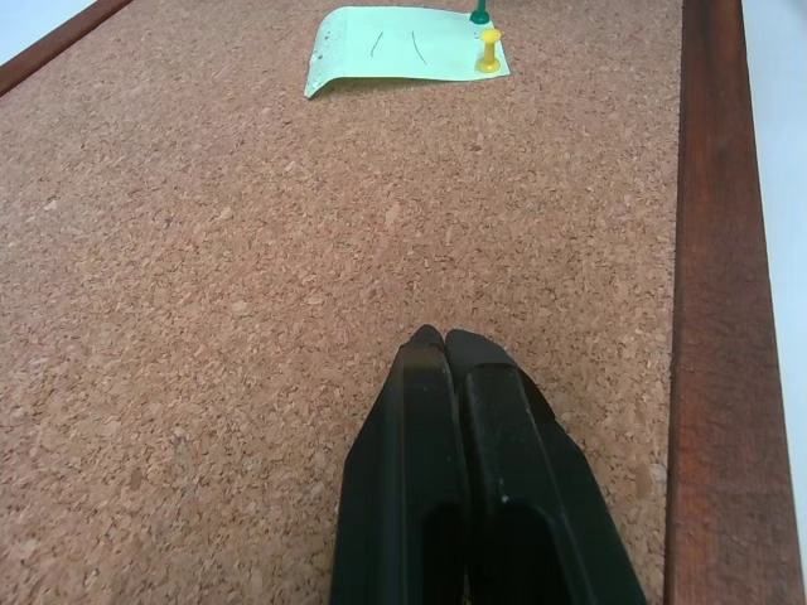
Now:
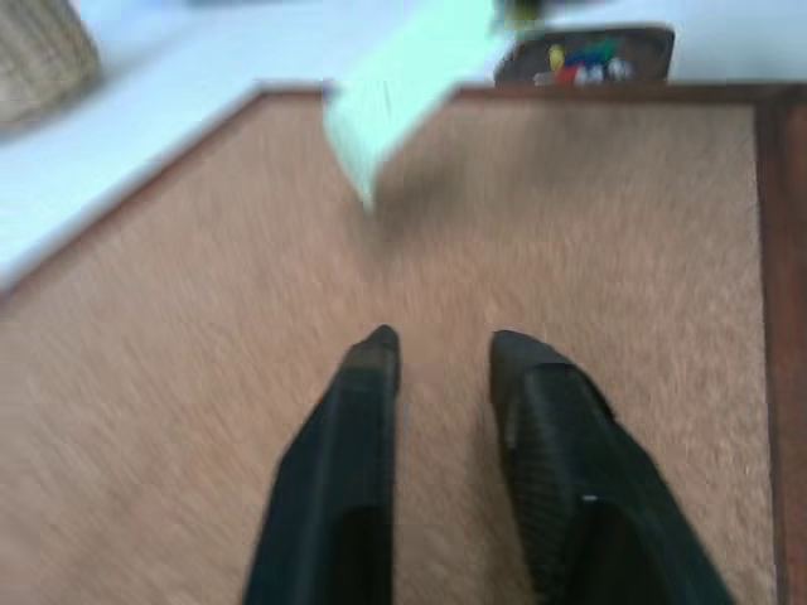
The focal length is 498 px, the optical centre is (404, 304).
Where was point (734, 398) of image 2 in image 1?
[642, 292]
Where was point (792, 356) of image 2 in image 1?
[701, 246]
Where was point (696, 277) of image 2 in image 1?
[613, 169]
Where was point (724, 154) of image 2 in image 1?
[650, 40]
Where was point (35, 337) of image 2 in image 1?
out of view
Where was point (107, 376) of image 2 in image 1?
out of view
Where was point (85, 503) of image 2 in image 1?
out of view
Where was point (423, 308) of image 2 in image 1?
[321, 210]
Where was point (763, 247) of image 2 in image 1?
[682, 137]
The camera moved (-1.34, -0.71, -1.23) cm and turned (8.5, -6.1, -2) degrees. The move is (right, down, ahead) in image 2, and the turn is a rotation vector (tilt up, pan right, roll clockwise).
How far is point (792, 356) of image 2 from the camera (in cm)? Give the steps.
Same point in image 1: (701, 246)
Lens distortion: small
With the camera's turn undone = (701, 246) rotated by (-8.5, 6.1, 2) degrees = (777, 331)
Disparity in y = 331 - 356 = -25 px
Pixels from centre = 331 - 304 = 27 px
Depth = (focal length * move down - pixels from centre * move ahead) / disparity = (498 * (-0.71) - 27 * (-1.23)) / (-25) = (-353.58 - (-33.21)) / (-25) = -320.37 / (-25) = 12.8 cm
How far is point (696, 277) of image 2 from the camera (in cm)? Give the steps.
Same point in image 1: (613, 169)
Lens distortion: small
With the camera's turn undone = (613, 169) rotated by (-8.5, 6.1, 2) degrees = (675, 249)
Disparity in y = 249 - 277 = -28 px
Pixels from centre = 249 - 304 = -55 px
Depth = (focal length * move down - pixels from centre * move ahead) / disparity = (498 * (-0.71) - (-55) * (-1.23)) / (-28) = (-353.58 - 67.65) / (-28) = -421.23 / (-28) = 15.0 cm
